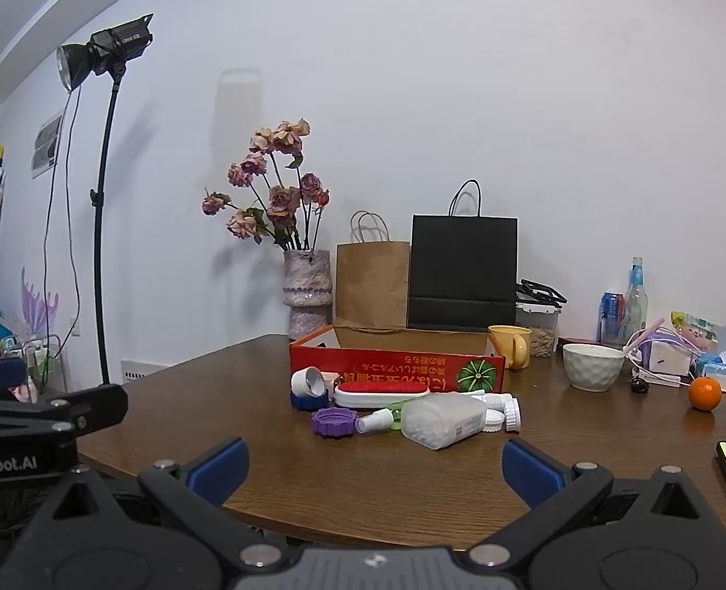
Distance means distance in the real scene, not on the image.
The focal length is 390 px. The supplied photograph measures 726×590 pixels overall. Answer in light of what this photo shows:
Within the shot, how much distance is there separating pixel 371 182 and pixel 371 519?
92.1cm

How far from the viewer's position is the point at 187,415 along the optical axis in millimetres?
477

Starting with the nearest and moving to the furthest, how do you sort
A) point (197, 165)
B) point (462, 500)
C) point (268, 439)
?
point (462, 500), point (268, 439), point (197, 165)

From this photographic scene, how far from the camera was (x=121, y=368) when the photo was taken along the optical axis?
1.40 m

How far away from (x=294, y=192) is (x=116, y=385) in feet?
2.67

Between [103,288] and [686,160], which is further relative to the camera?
[103,288]

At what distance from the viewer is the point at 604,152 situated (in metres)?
0.85

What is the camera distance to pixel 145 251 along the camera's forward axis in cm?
131.6

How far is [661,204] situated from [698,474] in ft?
2.71

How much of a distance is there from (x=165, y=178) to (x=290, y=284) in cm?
73.2

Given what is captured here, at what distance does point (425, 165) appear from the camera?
100.4 centimetres

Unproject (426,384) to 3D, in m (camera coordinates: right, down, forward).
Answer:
(0.092, 0.129, 0.553)

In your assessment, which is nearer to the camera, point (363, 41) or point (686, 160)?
point (686, 160)

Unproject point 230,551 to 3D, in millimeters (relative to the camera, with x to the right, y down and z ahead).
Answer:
(-23, 41, 51)

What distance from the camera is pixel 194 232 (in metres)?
1.24

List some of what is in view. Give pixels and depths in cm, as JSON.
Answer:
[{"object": "white cap", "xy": [307, 380], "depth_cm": 50.1}]

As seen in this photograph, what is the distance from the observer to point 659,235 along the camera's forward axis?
0.82 metres

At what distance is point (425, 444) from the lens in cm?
39.7
